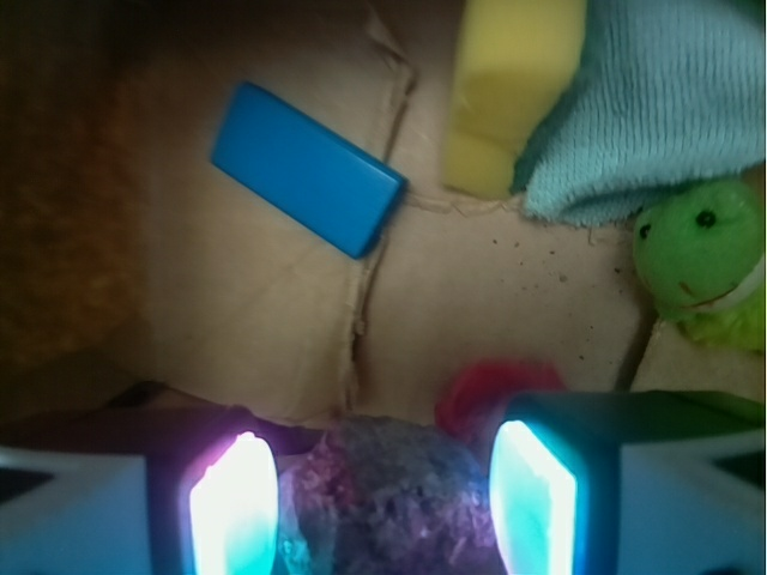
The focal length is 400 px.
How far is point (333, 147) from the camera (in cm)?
12.2
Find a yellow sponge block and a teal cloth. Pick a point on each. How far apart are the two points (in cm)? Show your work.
Yellow sponge block: pixel (520, 47), depth ≈ 7.9 cm
Teal cloth: pixel (662, 108), depth ≈ 8.9 cm
Difference in the image plane ≈ 4.0 cm
Depth difference = 8.9 - 7.9 = 1.0 cm
Total distance = sqrt(difference in the image plane^2 + depth difference^2) = sqrt(4.0^2 + 1.0^2) = 4.1 cm
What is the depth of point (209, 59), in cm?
13.9
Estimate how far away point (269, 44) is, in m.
0.135
